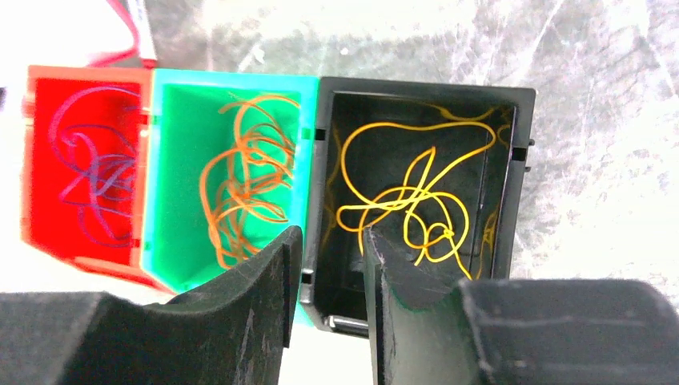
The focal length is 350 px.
Relative to the camera, point [100, 42] sits at a depth of 28.6 centimeters.
Between point [318, 86] and point [88, 43], the one closer to the camera is point [318, 86].
The estimated distance from point [318, 86] to point [100, 42] is 21.1 centimeters.
The nearer to the camera, of point [318, 197] and point [601, 275], is point [318, 197].
Measured from the camera, point [583, 196] is 24.7 centimeters away.
Point [462, 132] has a depth from the camera of 26.2 centimeters.
